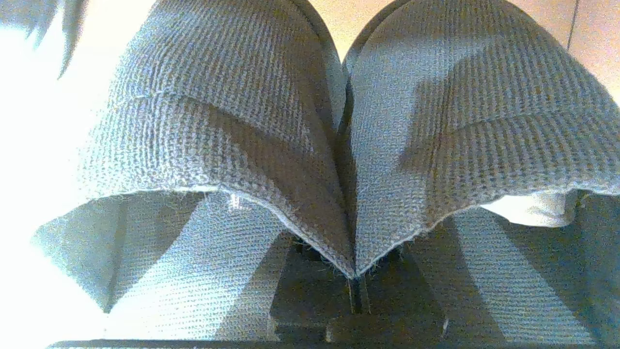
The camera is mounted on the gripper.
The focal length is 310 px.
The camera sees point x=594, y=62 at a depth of 20.1 cm.
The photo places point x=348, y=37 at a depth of 25.3 cm.
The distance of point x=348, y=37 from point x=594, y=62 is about 16.7 cm.
